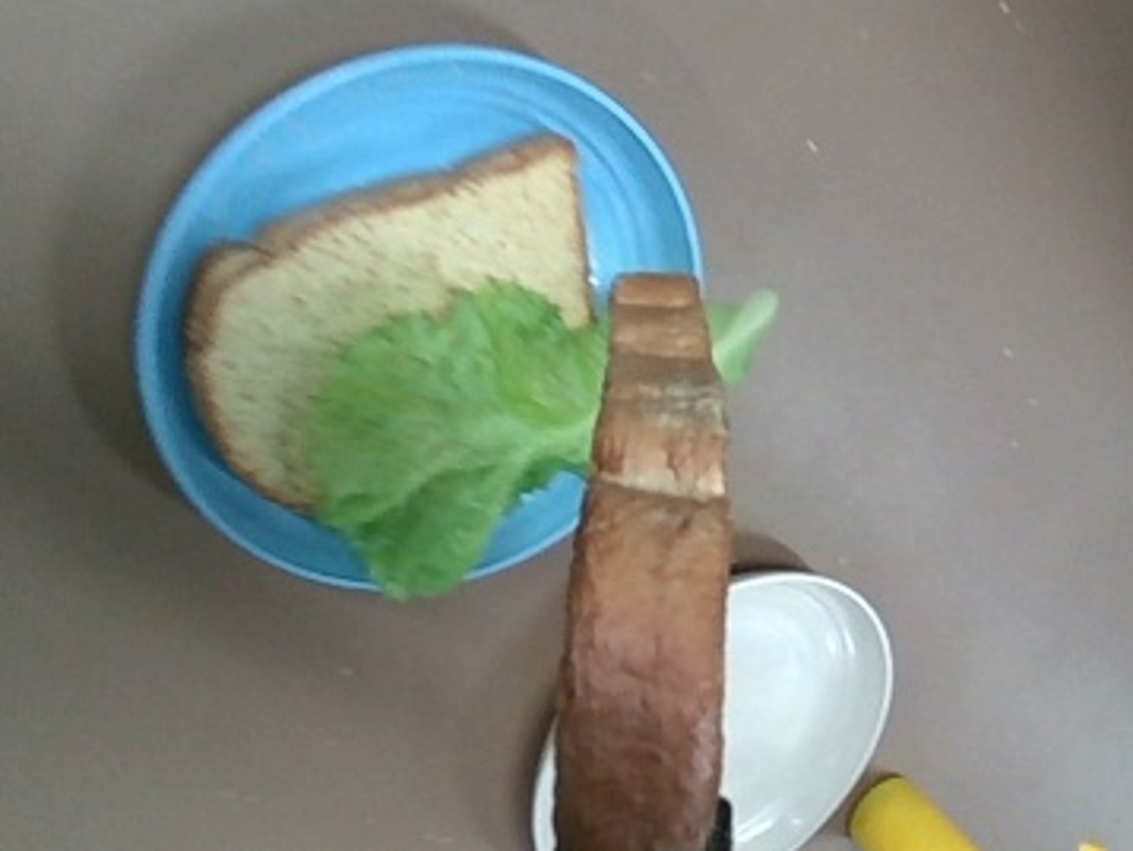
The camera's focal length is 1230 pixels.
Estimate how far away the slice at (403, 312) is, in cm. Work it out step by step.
Real span ≈ 14.1 cm
Edge pixels: (201, 409), (584, 227)
Span in pixels = √((584 − 201)² + (409 − 227)²) = 424 px
Distance from the camera = focal length × real span ÷ span in pixels = 1230 × 14.1 ÷ 424 = 40.9 cm
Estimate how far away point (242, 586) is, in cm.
45.2
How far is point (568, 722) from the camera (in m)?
0.14
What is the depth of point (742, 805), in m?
0.65
